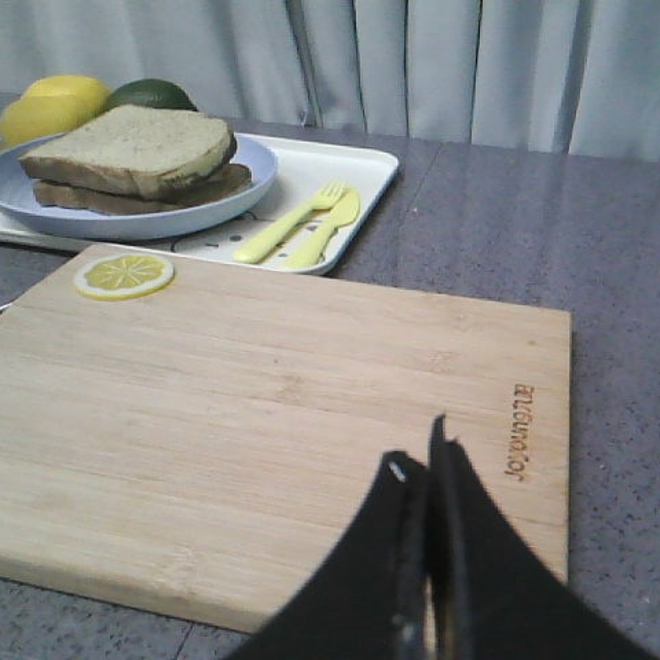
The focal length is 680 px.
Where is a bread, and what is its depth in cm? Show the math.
Pixel: (136, 151)
Endpoints: (43, 143), (229, 160)
Apparent size = √((229 - 43)² + (160 - 143)²) = 187 px
Real size ≈ 15.0 cm
Distance = focal length × real size / apparent size = 680 × 15.0 / 187 = 54.5 cm
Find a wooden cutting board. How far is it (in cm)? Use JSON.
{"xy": [183, 440], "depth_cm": 31.5}
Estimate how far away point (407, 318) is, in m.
0.412
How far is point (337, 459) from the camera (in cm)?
30.9
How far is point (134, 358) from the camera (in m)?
0.367
